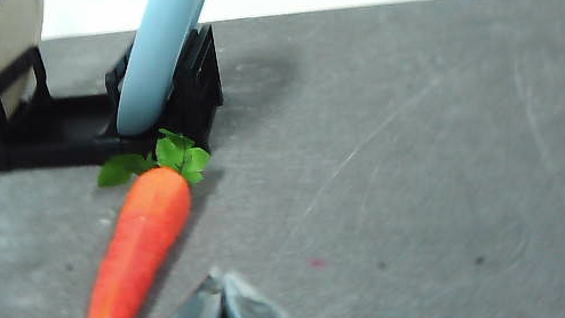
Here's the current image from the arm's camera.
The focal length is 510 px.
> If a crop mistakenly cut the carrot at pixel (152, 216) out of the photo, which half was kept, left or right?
right
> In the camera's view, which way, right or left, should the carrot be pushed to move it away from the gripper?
left
